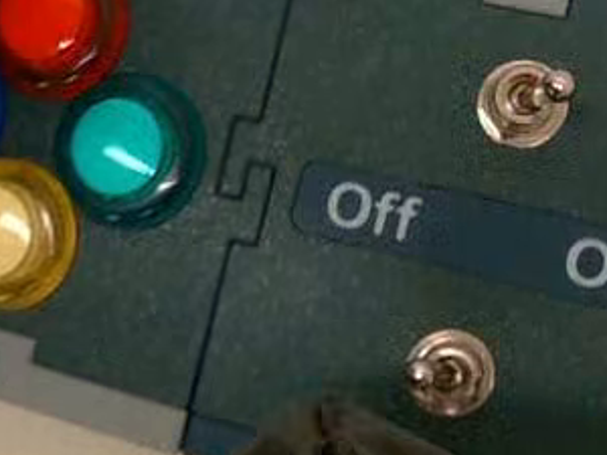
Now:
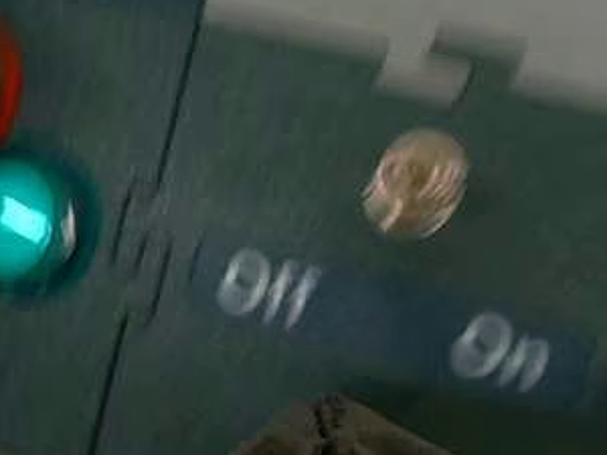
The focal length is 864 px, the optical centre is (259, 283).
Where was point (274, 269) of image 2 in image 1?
[376, 193]
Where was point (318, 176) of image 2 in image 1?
[420, 100]
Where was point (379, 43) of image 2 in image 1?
out of view
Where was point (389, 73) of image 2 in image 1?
out of view
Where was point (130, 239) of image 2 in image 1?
[234, 167]
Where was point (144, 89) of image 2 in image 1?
[247, 21]
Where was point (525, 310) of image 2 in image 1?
out of view
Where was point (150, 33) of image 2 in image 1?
out of view
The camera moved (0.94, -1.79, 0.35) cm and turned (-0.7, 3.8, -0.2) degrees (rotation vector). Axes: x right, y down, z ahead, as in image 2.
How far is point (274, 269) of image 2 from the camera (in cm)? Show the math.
Same point in image 1: (376, 193)
Lens distortion: small
Corrected for the turn = (376, 193) rotated by (0.7, -3.8, 0.2) degrees = (319, 183)
Disparity in y = 183 − 269 = -86 px
Pixels from centre = 183 − 283 = -100 px
Depth = (focal length × move down − pixels from centre × move ahead) ÷ disparity = (864 × (-1.79) − (-100) × 0.35) ÷ (-86) = (-1546.56 − (-35)) ÷ (-86) = -1511.56 ÷ (-86) = 17.6 cm
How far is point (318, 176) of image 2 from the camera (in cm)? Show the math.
Same point in image 1: (420, 100)
Lens distortion: small
Corrected for the turn = (420, 100) rotated by (0.7, -3.8, 0.2) degrees = (362, 91)
Disparity in y = 91 − 176 = -85 px
Pixels from centre = 91 − 283 = -192 px
Depth = (focal length × move down − pixels from centre × move ahead) ÷ disparity = (864 × (-1.79) − (-192) × 0.35) ÷ (-85) = (-1546.56 − (-67.2)) ÷ (-85) = -1479.36 ÷ (-85) = 17.4 cm
